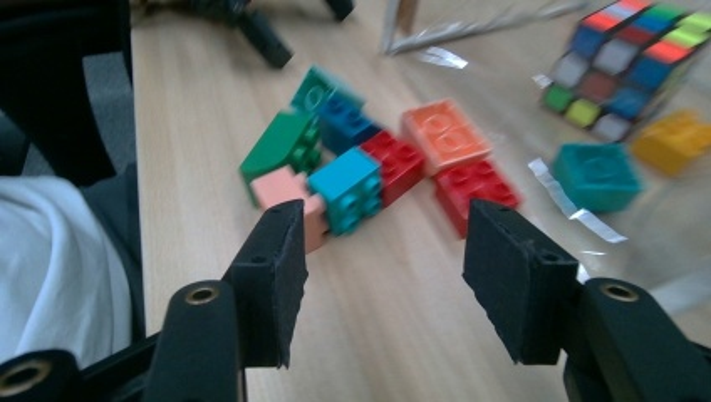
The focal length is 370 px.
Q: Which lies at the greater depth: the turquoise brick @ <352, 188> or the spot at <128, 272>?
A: The spot at <128, 272>
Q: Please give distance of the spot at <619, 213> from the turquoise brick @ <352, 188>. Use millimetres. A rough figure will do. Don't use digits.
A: One hundred forty-six millimetres
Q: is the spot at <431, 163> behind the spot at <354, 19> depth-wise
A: No
